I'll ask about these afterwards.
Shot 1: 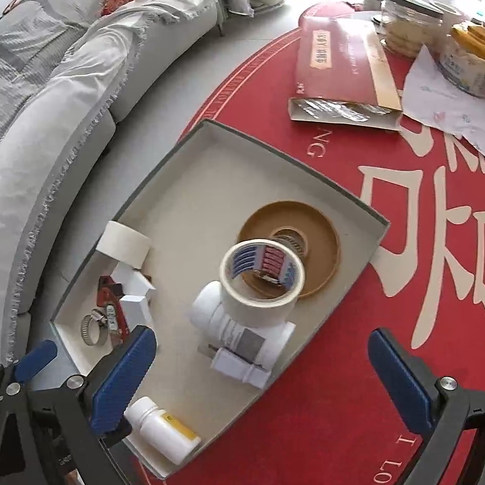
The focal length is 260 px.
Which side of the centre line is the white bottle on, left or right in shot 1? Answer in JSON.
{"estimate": "left"}
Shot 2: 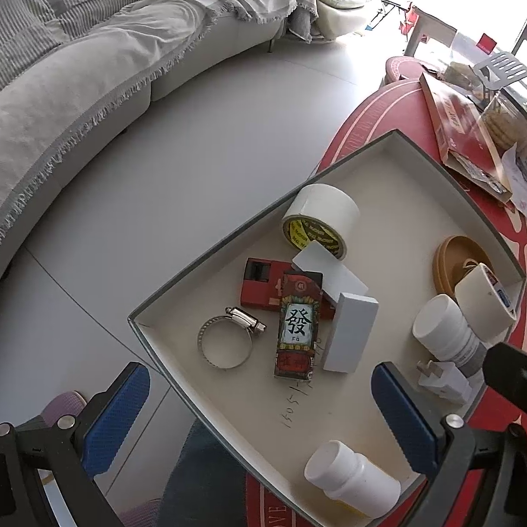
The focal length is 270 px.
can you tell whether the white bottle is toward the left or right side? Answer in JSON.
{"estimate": "right"}
